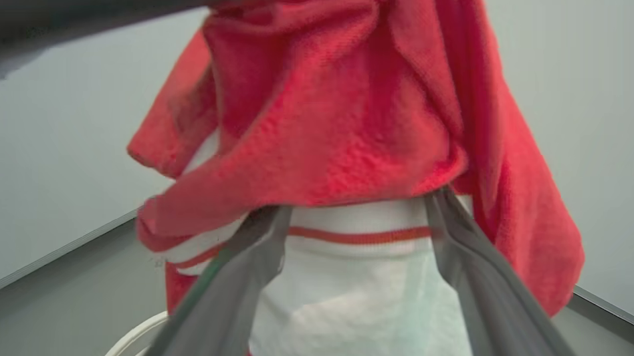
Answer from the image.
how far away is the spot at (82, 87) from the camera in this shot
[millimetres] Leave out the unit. 481
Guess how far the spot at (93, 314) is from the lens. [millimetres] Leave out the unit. 571
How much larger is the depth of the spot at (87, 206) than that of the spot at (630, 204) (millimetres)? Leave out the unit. 117
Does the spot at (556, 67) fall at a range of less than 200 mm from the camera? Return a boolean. false
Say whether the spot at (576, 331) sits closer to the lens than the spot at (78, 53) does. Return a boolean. false
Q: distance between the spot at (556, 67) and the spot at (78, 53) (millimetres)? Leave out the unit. 679
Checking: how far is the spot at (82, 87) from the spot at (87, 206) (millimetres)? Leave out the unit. 206
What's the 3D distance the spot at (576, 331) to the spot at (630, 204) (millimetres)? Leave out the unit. 283
